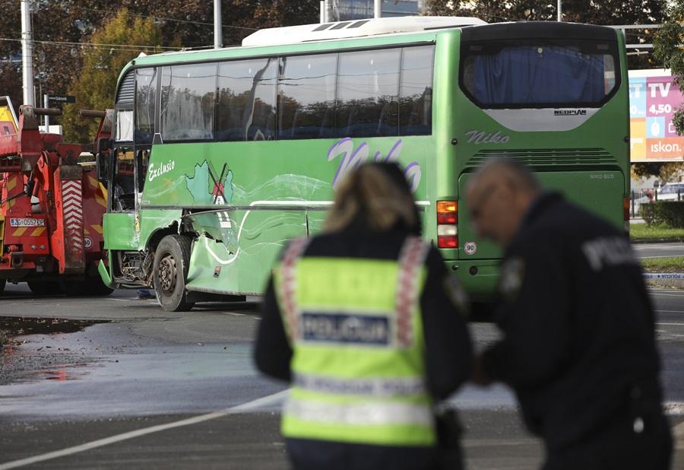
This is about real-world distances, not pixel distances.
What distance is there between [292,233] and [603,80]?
4.25m

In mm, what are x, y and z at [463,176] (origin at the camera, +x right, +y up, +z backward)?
(1388, 661, -15742)

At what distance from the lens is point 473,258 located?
1582 centimetres

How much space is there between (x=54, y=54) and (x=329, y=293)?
5464 centimetres

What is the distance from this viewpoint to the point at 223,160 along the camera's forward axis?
60.6 ft

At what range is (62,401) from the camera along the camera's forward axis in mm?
10516

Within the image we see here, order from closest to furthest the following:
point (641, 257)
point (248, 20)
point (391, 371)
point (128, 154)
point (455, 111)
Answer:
point (391, 371)
point (455, 111)
point (128, 154)
point (641, 257)
point (248, 20)

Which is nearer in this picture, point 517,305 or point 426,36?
point 517,305

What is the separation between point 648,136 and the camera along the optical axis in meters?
44.5

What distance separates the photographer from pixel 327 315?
3943mm

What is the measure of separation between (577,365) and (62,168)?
63.2 ft

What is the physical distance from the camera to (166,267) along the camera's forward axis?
19281mm

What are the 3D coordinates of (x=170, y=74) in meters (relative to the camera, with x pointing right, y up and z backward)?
(-2.43, 2.28, -19.59)

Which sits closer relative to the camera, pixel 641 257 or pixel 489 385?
pixel 489 385

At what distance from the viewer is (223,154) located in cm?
1850

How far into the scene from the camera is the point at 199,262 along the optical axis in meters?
18.8

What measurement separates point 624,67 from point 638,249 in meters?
18.9

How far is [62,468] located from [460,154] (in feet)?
28.5

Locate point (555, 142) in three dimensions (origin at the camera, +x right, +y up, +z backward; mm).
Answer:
(2460, 1066, -15969)

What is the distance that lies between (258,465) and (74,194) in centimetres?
1519

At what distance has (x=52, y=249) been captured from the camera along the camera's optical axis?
22.5 metres

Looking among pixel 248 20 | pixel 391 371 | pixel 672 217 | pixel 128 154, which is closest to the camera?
pixel 391 371

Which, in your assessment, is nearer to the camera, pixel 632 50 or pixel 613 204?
pixel 613 204
